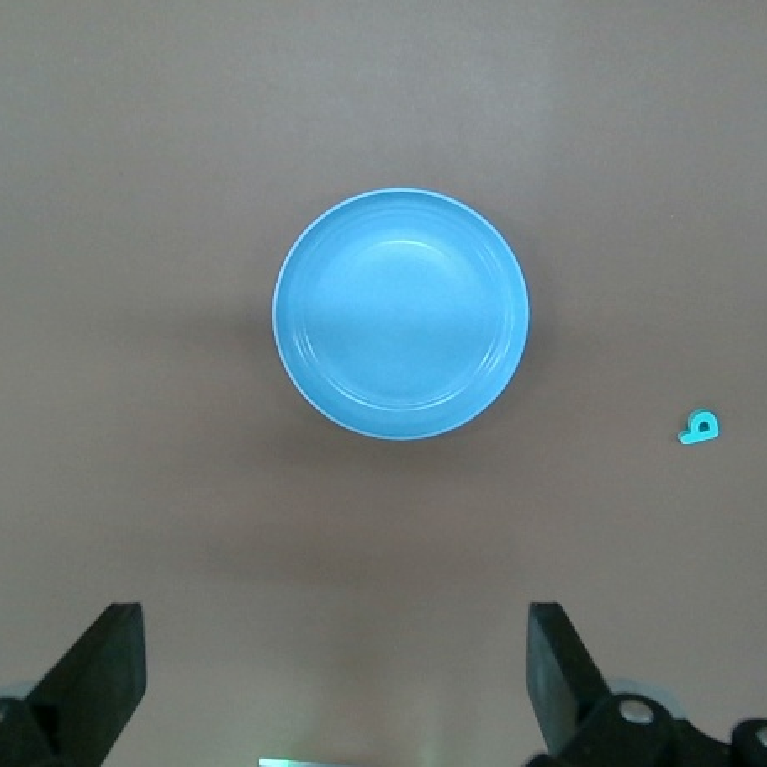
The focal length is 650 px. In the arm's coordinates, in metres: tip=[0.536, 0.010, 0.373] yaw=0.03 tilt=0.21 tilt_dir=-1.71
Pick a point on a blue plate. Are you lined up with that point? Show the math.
Blue plate: pixel (401, 312)
Spot straight below the gripper: (381, 312)
Gap right in the image ≈ 0.016 m
Gap up in the image ≈ 0.000 m
Image right, in the arm's axes = (cos(yaw), sin(yaw)) = (cos(0.03), sin(0.03)) = (1.000, 0.030)
Image up, in the arm's axes = (-sin(yaw), cos(yaw)) = (-0.030, 1.000)
Move = gap right * image right + gap up * image up = 0.016 * (1.000, 0.030) + 0.000 * (-0.030, 1.000) = (0.016, 0.000) m
New position = tip + move = (0.536, 0.010) + (0.016, 0.000) = (0.552, 0.010) m
Distance to move = sqrt(0.016^2 + 0.000^2) = 0.016 m
Lined up (within 0.02 m)? 0.016 < 0.02, so yes
